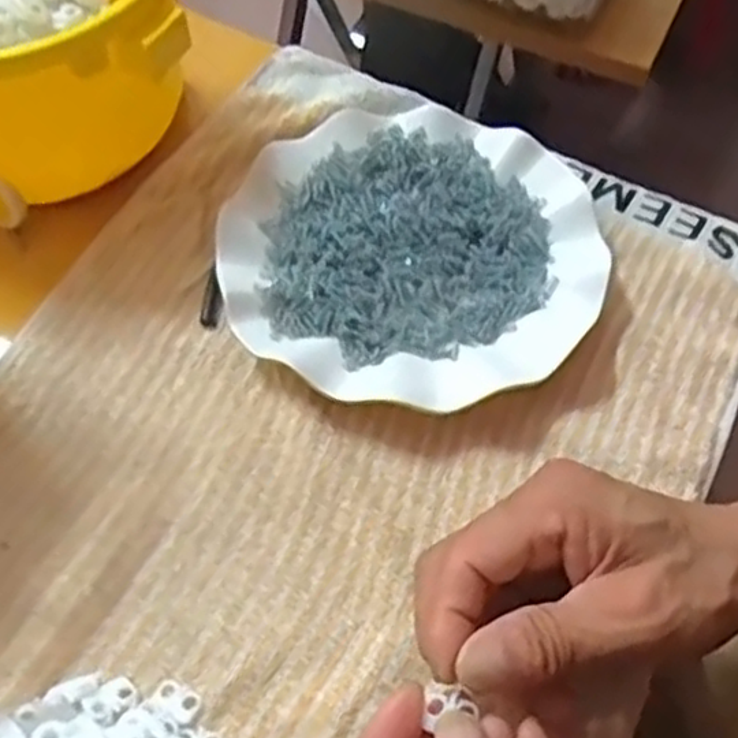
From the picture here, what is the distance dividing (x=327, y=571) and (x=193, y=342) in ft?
0.43

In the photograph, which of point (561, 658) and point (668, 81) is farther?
point (668, 81)

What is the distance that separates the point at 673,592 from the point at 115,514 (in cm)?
22.8

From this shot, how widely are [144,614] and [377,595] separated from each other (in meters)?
0.09

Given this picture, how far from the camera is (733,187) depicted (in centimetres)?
130.1

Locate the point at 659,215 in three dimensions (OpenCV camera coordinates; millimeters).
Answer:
(158, -83, 477)

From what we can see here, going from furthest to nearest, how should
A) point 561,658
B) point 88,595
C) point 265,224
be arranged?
point 265,224, point 88,595, point 561,658

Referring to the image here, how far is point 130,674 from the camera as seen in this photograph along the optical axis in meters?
0.34

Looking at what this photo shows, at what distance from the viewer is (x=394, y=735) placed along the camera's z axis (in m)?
0.28

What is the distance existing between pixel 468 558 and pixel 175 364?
0.19 meters

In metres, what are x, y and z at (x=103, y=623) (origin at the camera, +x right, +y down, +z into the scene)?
(-0.103, 0.099, 0.354)

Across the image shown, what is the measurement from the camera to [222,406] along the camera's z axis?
40.8 centimetres

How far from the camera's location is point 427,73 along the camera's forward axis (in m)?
1.24

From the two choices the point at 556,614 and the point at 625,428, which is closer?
the point at 556,614

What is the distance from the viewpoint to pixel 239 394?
412 millimetres

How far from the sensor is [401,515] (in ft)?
1.24

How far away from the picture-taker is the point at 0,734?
32.2cm

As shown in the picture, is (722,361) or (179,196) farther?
(179,196)

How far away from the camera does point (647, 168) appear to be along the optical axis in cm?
131.4

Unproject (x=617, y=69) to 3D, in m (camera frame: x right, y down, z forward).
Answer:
(0.159, -0.192, 0.569)

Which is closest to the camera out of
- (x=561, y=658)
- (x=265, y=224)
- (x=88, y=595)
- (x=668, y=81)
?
(x=561, y=658)

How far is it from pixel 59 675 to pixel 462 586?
16.0cm

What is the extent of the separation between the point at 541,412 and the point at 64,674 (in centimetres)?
22.3
